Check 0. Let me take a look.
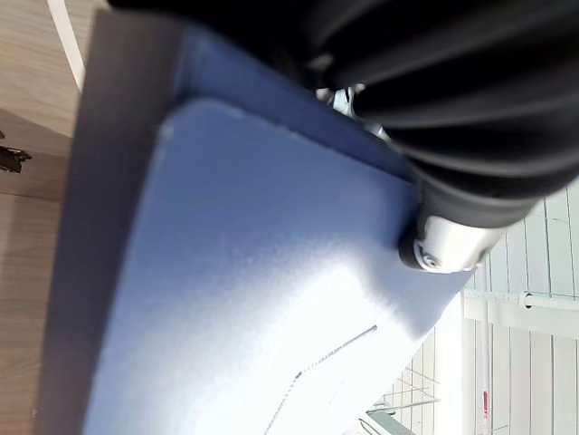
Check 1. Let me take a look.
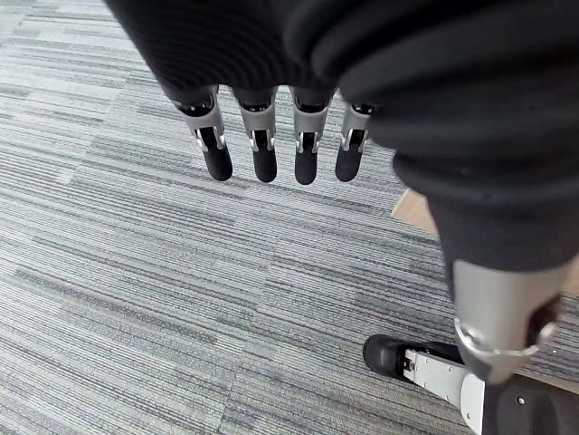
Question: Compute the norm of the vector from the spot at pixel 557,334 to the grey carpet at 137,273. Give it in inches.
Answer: 28.2 inches.

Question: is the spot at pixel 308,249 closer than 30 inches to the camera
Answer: Yes.

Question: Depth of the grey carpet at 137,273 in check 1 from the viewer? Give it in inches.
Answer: 20.2 inches.

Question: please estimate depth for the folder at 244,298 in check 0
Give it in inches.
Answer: 2.7 inches.

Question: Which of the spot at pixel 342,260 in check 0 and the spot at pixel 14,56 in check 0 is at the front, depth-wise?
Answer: The spot at pixel 342,260 in check 0.

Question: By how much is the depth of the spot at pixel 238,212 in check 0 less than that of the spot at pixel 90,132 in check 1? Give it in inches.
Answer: 22.5 inches.

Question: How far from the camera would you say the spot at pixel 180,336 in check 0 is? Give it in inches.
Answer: 2.4 inches.

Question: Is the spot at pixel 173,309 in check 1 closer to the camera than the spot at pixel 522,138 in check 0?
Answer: No.

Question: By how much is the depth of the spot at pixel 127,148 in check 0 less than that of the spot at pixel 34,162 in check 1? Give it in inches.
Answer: 22.7 inches.

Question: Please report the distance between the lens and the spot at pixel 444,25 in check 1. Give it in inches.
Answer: 1.4 inches.

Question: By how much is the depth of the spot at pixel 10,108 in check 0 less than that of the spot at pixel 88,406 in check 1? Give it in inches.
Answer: 7.5 inches.

